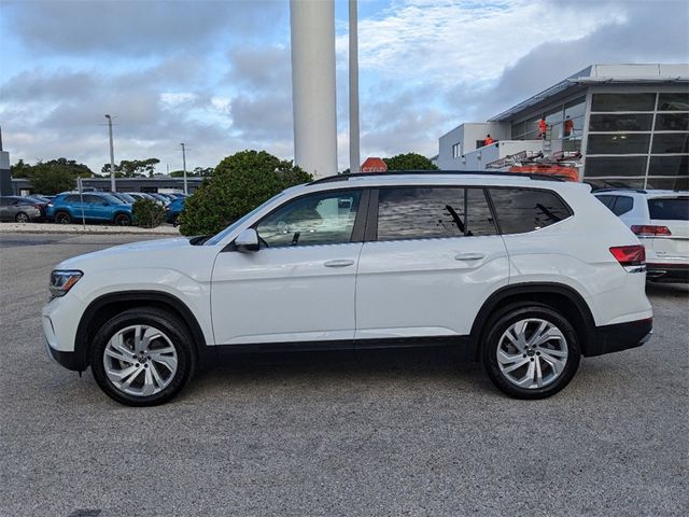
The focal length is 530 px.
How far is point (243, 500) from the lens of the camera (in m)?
2.97

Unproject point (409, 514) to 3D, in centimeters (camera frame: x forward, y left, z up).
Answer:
(283, -35, -136)

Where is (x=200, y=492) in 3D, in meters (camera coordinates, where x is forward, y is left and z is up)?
(3.06, 0.83, -1.35)

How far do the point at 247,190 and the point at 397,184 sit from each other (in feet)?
22.2

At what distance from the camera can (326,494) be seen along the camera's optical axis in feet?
9.92

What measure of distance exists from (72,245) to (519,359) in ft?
55.7

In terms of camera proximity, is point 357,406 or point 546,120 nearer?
point 357,406

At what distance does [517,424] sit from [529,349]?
2.19 ft

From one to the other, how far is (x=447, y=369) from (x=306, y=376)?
1.34 meters

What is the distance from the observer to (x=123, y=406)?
4.26 m

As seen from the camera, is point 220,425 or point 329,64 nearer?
point 220,425

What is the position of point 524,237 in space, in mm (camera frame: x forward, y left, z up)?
(4316, -1463, 170)

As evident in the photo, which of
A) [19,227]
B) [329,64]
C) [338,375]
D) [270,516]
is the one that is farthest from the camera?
[19,227]

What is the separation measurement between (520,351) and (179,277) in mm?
2762

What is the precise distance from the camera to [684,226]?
25.3 feet

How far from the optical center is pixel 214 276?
13.5 ft

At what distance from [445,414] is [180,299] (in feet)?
7.25

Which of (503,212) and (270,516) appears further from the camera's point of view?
(503,212)

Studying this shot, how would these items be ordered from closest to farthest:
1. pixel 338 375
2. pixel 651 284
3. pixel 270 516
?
pixel 270 516 < pixel 338 375 < pixel 651 284

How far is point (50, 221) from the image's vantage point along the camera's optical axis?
26.8 metres

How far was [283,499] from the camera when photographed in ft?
9.79

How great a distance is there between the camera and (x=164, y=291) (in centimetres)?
410

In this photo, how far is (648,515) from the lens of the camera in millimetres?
2807
